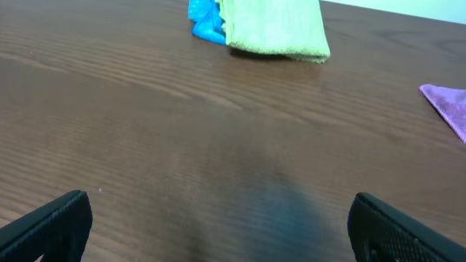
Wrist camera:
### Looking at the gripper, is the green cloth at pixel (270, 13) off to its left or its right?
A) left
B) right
B)

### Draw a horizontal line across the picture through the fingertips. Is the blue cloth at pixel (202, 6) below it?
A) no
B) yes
A)

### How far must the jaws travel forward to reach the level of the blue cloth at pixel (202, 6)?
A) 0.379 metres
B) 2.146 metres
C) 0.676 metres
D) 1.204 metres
A)

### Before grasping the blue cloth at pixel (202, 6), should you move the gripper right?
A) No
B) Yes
A)

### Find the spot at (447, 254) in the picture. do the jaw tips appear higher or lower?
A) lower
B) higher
B)

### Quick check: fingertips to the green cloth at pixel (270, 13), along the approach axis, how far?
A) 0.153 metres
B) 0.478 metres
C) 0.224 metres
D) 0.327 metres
D)

